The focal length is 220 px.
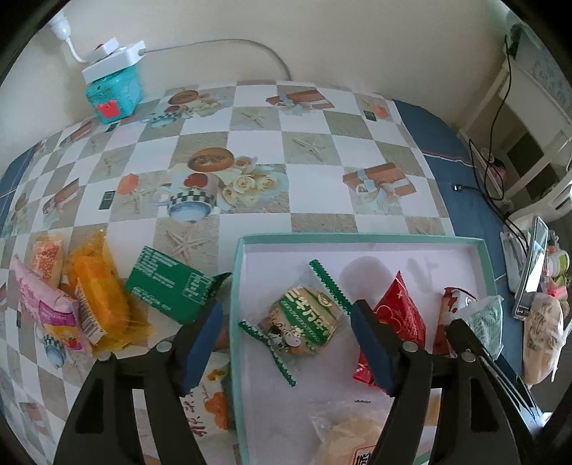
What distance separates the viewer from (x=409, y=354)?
0.214 ft

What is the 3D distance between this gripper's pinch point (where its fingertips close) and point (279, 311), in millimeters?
21

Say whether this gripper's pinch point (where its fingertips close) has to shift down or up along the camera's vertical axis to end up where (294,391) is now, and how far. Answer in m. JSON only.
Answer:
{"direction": "down", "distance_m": 0.080}

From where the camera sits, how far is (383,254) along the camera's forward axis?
0.197 meters

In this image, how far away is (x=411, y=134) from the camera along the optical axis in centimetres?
29.2

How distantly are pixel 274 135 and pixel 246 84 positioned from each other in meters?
0.148

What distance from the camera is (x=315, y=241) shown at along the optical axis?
0.175 metres

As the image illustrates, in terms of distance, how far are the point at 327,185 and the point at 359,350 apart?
0.540 feet

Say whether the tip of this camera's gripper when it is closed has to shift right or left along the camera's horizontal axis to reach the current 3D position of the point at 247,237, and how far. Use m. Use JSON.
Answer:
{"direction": "left", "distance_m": 0.027}

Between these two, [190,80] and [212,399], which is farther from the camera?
[190,80]

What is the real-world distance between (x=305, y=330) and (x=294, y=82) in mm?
369

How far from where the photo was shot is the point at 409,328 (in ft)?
0.437

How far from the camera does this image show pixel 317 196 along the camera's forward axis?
0.217 m

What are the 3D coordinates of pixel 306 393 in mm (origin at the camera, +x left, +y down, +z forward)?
(-17, 117, 145)

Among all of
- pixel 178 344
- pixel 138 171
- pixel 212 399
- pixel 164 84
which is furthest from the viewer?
pixel 164 84

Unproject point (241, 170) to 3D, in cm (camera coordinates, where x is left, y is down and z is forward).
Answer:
(4.6, -8.0, 22.0)

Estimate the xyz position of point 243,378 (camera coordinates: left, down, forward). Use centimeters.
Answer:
(3.1, 10.2, 14.4)

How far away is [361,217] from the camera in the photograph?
21.5 cm

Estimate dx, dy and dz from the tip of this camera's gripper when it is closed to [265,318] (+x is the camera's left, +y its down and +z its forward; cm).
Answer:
(1.4, 2.1, 3.1)

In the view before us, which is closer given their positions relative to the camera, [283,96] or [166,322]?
[166,322]

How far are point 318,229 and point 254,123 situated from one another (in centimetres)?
16.8

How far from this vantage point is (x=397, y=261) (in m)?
0.197

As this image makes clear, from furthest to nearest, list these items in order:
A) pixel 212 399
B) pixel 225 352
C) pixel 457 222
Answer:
pixel 457 222, pixel 225 352, pixel 212 399

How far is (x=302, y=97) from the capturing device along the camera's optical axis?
11.26 inches

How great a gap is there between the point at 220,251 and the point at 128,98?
0.316 m

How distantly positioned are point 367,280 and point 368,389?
0.325 ft
